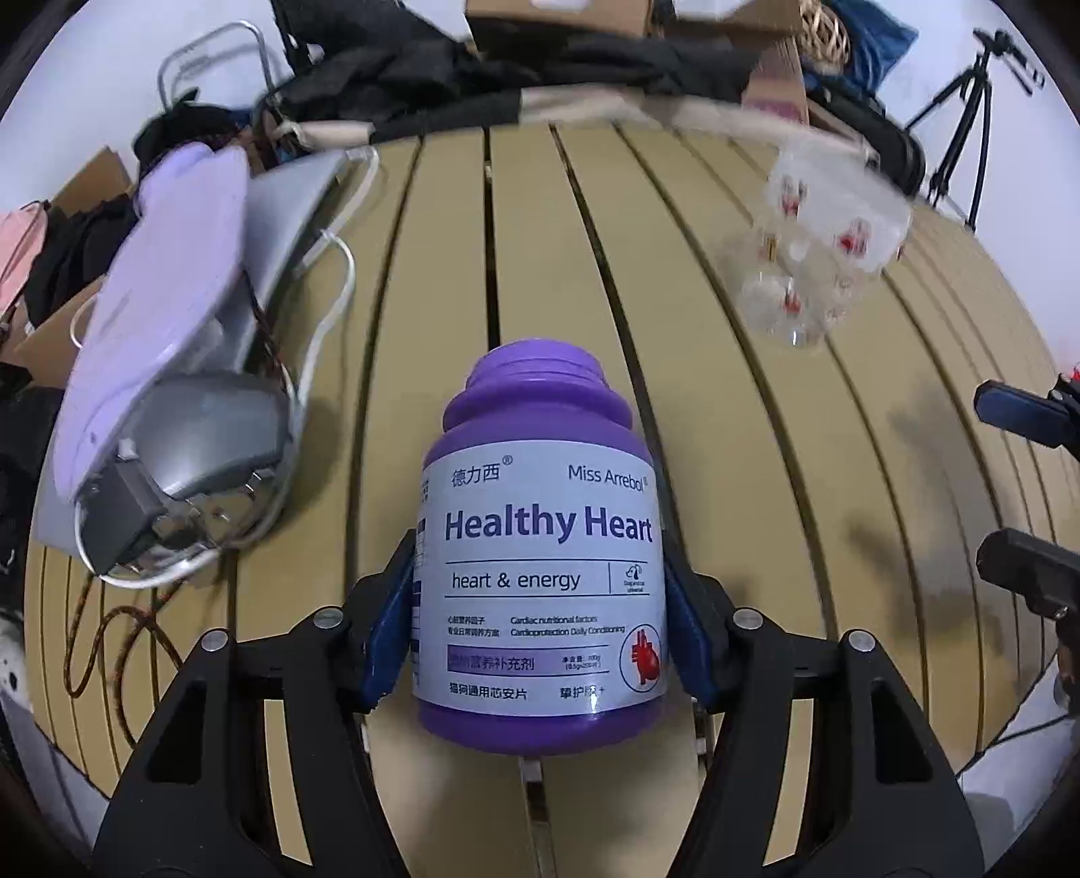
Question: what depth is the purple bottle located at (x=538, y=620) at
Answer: Somewhere near 3 in.

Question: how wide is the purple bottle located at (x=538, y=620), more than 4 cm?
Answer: Yes.

